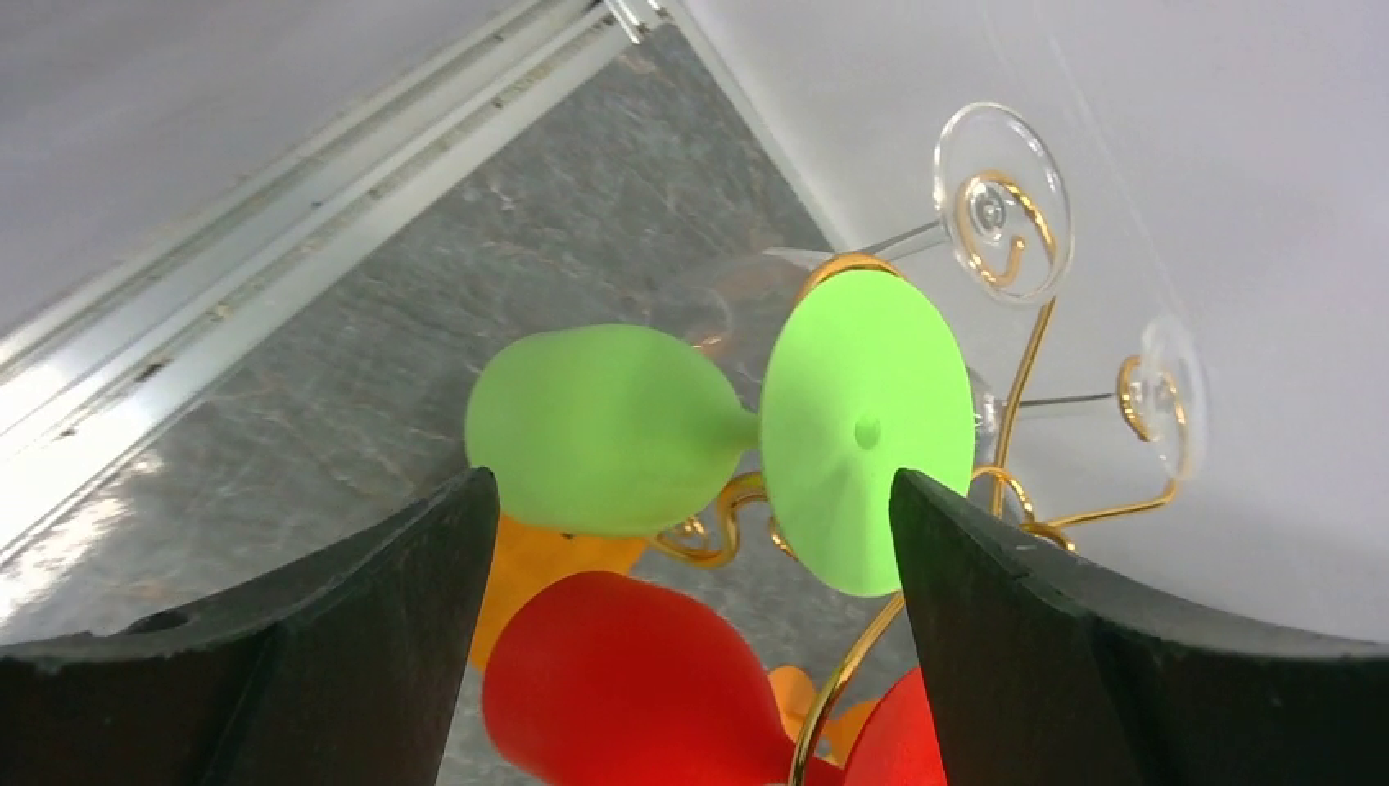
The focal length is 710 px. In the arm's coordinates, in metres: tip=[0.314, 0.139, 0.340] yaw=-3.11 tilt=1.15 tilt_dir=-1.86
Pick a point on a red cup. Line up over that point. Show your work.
Red cup: at (629, 703)
Where the gripper would land: (375, 504)
Gap right in the image ≈ 0.027 m
Gap up in the image ≈ -0.063 m
Image right, in the arm's axes = (cos(yaw), sin(yaw)) = (cos(-3.11), sin(-3.11)) = (-1.000, -0.032)
Image up, in the arm's axes = (-sin(yaw), cos(yaw)) = (0.032, -1.000)
Move = gap right * image right + gap up * image up = 0.027 * (-1.000, -0.032) + (-0.063) * (0.032, -1.000) = (-0.029, 0.062) m
Target = tip + move = (0.314, 0.139) + (-0.029, 0.062) = (0.285, 0.201) m
Length of the move = sqrt((-0.029)^2 + 0.062^2) = 0.068 m
Already lined up (within 0.02 m)? 0.068 >= 0.02, so no
